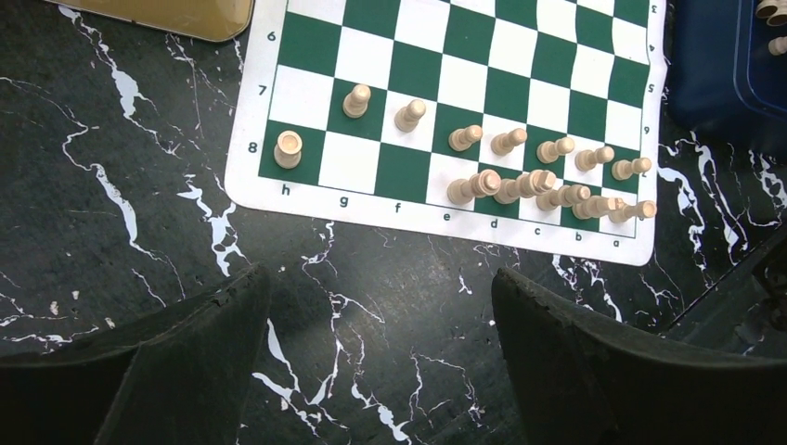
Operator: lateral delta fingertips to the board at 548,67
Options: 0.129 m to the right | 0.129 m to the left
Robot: 0.129 m to the right
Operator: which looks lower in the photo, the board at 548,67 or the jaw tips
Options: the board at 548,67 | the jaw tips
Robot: the jaw tips
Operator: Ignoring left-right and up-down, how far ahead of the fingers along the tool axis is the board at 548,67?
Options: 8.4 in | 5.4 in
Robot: 8.4 in
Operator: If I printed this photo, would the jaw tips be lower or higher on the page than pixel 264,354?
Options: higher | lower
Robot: higher
